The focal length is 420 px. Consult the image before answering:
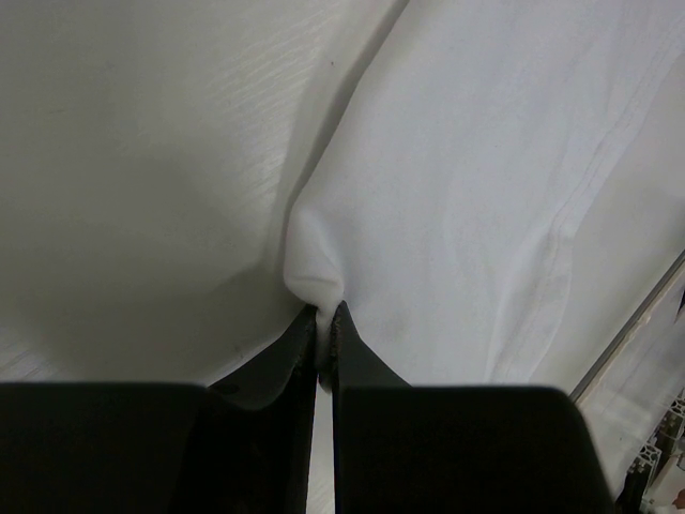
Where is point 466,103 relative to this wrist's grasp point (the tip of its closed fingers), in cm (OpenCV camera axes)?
(5.3, -7.6, 0.8)

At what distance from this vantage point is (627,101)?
0.779 feet

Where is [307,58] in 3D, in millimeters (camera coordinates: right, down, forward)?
(-10, -56, 115)

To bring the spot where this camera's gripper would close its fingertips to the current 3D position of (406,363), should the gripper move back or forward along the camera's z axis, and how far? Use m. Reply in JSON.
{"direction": "forward", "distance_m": 0.043}

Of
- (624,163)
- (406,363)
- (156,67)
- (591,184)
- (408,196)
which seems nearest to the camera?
(156,67)

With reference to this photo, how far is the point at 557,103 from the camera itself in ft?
0.644

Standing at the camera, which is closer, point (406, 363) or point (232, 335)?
point (232, 335)

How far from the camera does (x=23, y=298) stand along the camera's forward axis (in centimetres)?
9.5

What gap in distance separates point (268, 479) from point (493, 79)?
0.528ft

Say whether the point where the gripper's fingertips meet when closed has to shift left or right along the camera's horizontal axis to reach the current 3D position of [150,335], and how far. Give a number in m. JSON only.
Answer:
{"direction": "left", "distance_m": 0.048}

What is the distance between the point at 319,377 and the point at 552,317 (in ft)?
0.681

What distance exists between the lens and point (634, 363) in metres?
0.469

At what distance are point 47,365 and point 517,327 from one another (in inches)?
9.12

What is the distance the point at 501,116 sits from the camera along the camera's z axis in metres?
0.175

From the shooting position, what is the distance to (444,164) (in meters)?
0.162

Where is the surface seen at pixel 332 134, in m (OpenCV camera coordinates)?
(-0.003, -0.038, 0.127)

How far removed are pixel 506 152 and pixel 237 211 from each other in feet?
0.416

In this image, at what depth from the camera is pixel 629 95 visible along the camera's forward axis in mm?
237

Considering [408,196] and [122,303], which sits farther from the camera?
[408,196]

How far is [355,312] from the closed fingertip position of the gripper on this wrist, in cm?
1.5

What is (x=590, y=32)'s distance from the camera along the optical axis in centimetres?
19.2

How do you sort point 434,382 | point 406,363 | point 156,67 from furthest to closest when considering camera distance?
point 434,382 → point 406,363 → point 156,67

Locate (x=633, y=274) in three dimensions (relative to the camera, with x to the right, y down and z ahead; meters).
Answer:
(0.258, 0.012, 0.370)

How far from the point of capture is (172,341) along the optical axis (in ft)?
0.400

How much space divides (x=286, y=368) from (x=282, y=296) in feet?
0.180

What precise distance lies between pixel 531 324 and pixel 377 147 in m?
0.180
